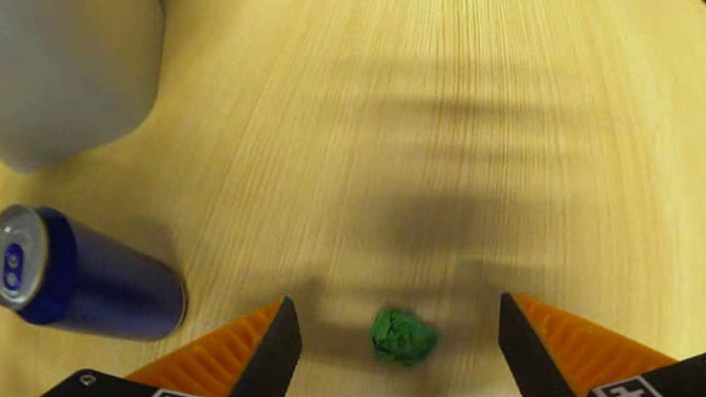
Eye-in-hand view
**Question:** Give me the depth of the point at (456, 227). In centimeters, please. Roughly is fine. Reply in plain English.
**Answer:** Looking through the camera, the point at (456, 227) is about 20 cm away.

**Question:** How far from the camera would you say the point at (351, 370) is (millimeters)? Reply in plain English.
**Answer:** Relative to the camera, the point at (351, 370) sits at a depth of 182 mm.

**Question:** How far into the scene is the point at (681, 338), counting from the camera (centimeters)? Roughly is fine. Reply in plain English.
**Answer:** Measured from the camera, the point at (681, 338) is 16 cm away.

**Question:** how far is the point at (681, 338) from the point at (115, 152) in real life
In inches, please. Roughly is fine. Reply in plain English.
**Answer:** distance from the point at (115, 152) to the point at (681, 338) is roughly 15 in

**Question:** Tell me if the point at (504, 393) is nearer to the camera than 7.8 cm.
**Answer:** no

